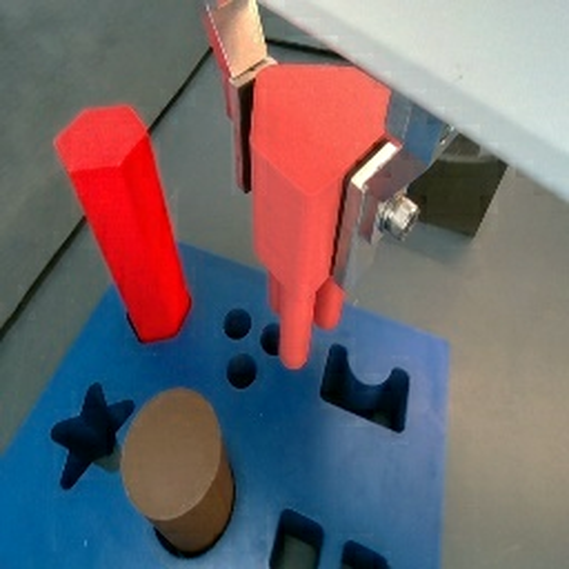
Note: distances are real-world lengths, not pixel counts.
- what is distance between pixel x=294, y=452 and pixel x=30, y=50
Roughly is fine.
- Roughly 37 centimeters in a straight line.
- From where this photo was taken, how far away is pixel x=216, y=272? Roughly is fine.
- Its depth is about 25 centimeters.
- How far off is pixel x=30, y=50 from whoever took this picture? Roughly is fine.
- The camera is 33 centimeters from pixel x=30, y=50.
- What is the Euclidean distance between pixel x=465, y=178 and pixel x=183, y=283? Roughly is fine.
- Around 25 centimeters, point to point.
